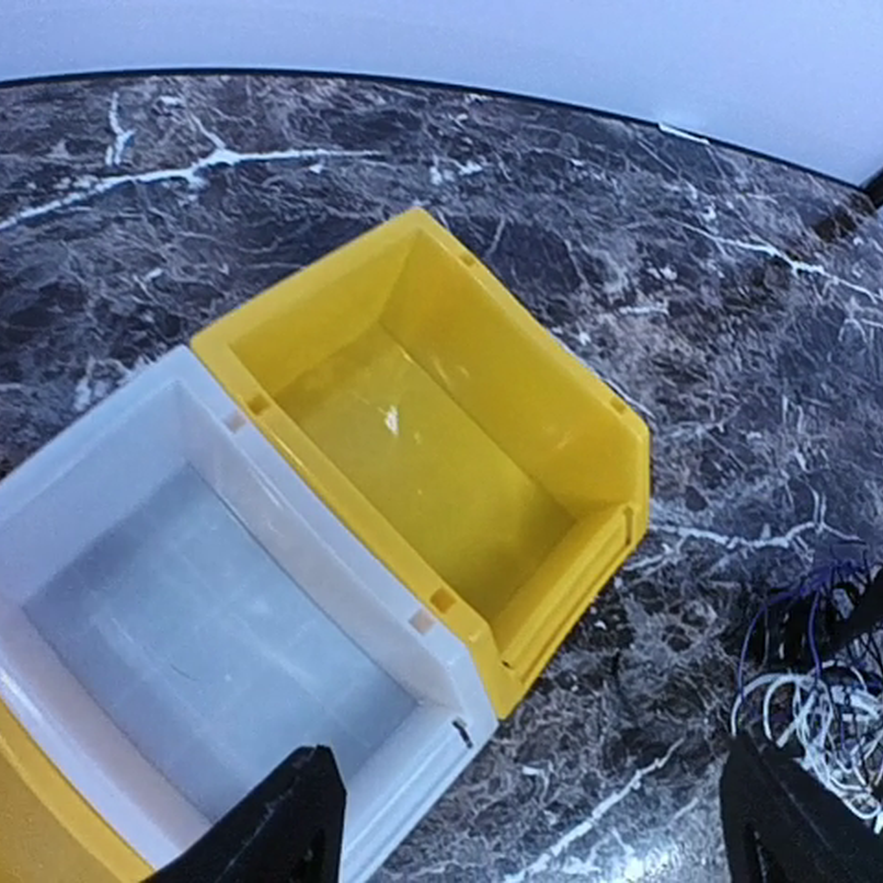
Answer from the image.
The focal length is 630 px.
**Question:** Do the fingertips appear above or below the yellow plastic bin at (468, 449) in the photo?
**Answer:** below

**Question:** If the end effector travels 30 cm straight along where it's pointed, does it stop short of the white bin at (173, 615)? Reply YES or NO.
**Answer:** NO

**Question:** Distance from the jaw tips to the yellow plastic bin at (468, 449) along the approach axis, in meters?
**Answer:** ~0.221 m

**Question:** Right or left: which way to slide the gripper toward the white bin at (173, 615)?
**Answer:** left

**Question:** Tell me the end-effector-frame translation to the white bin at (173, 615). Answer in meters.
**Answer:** left: 0.144 m, down: 0.068 m and forward: 0.114 m

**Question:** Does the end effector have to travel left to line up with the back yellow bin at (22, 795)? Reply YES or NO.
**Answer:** YES

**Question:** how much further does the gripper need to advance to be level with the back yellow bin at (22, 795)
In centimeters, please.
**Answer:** ~3.0 cm

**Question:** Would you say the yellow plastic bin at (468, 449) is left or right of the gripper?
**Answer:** left

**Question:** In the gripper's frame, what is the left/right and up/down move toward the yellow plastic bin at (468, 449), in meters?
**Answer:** left: 0.030 m and down: 0.042 m

